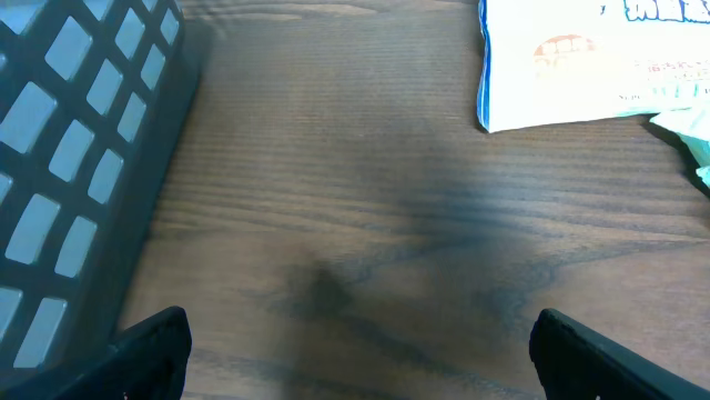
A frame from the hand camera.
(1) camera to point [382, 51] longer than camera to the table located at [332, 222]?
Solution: yes
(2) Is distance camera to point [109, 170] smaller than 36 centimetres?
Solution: yes
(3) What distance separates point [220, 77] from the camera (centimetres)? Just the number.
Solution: 25.9
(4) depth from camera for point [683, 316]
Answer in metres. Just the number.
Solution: 0.158
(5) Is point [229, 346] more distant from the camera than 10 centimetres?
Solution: yes
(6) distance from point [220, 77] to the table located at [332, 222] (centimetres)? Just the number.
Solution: 14.6
